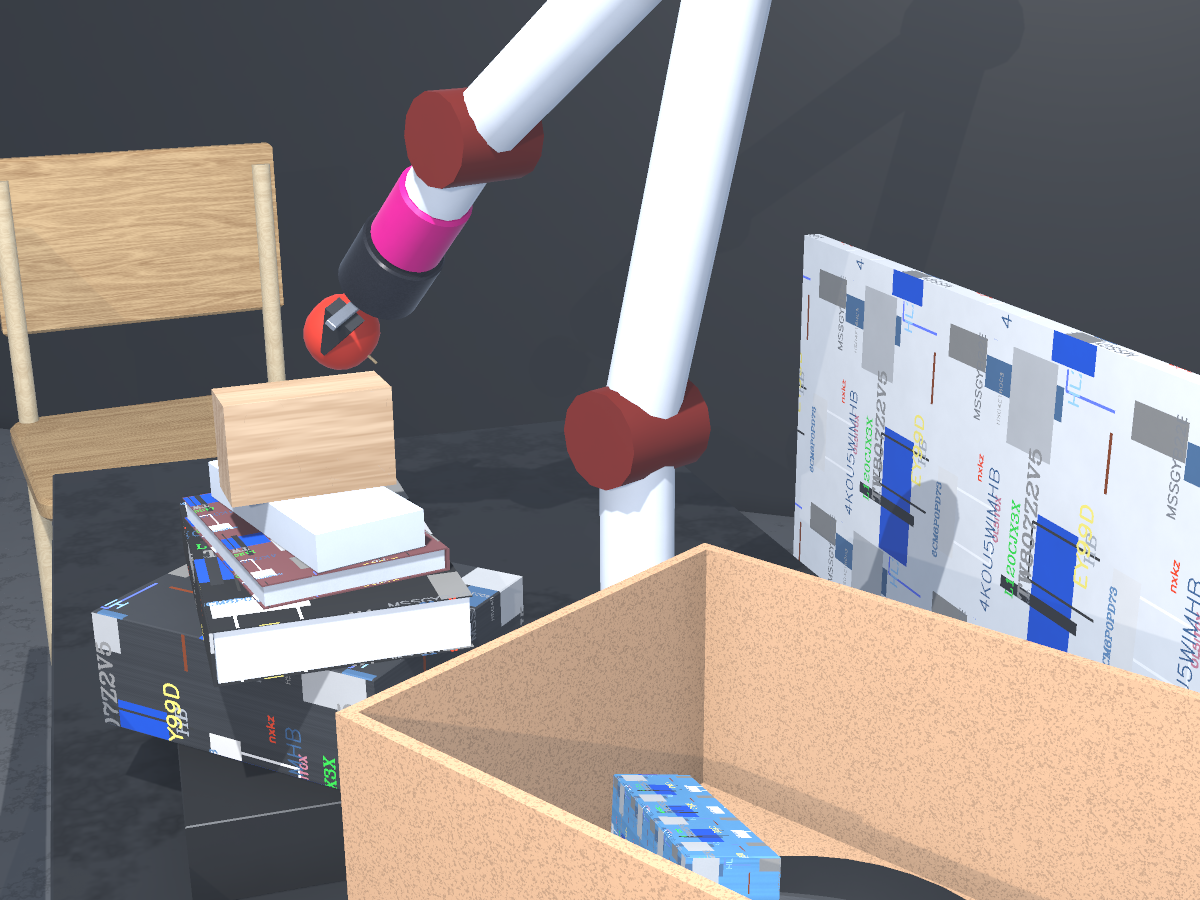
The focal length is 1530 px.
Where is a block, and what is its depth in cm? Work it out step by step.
Pixel: (304, 437)
Edge pixels: (217, 448), (393, 428)
Size in pixels = sqrt((393 - 217)^2 + (448 - 428)^2) = 177 px
Actual size ≈ 10.8 cm
Distance from the camera = focal length * actual size / size in pixels = 1530 * 10.8 / 177 = 93.4 cm
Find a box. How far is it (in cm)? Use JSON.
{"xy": [693, 832], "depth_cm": 74.5}
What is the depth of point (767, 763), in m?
0.973
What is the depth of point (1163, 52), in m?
2.694
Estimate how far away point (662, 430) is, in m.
1.083
